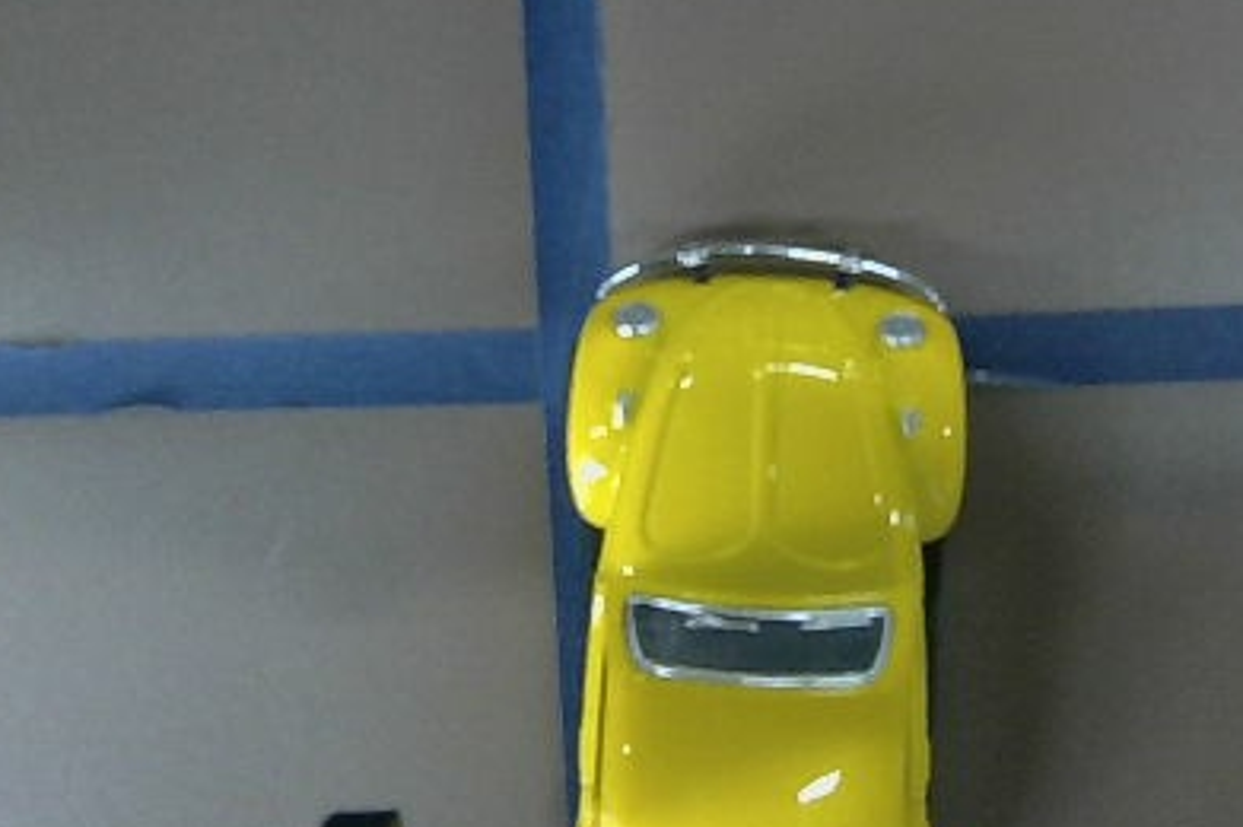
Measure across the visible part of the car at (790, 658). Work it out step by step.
Physical span ≈ 3.8 cm
Edges: (586, 658), (926, 658)
Span in pixels = 926 - 586 = 340 px
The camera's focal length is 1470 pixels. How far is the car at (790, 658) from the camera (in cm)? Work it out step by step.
Distance = focal length · physical span / span in pixels = 1470 · 3.8 / 340 = 16.4 cm
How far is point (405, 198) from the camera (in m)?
0.193
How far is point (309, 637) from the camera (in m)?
0.202
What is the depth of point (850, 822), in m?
0.157
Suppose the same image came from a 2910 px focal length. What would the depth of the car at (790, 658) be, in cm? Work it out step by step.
Distance = focal length · physical span / span in pixels = 2910 · 3.8 / 340 = 32.5 cm
